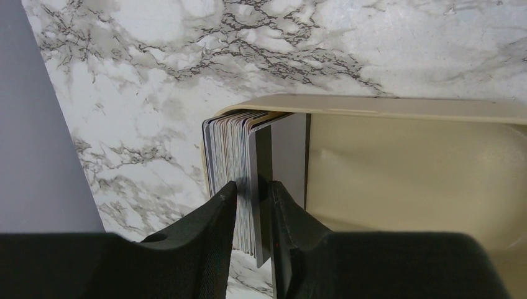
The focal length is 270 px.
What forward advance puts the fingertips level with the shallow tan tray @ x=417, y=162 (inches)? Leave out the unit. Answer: 0.5
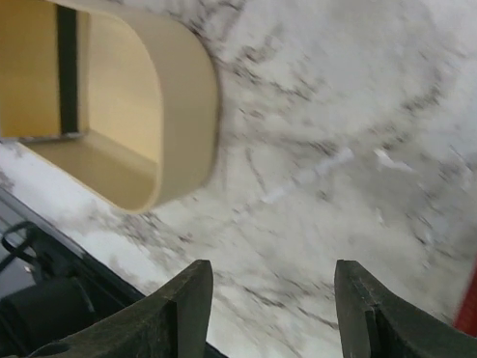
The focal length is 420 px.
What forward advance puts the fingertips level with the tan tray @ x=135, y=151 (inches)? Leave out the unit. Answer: 5.1
